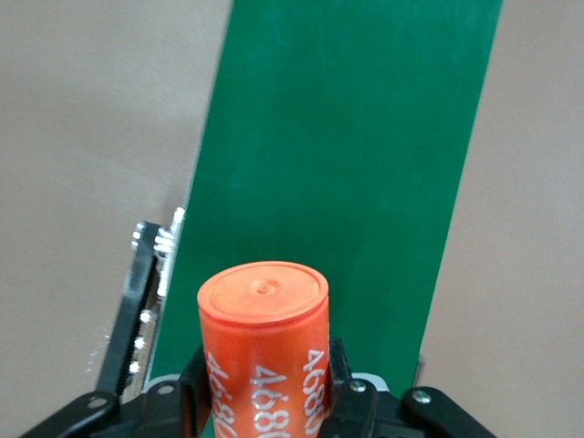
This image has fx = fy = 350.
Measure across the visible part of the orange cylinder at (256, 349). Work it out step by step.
True size ≈ 4.3 cm
Edge pixels: (205, 351), (329, 348)
Size in pixels = √((329 − 205)² + (351 − 348)²) = 124 px
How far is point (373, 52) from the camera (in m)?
0.197
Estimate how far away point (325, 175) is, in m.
0.195
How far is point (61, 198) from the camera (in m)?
0.235
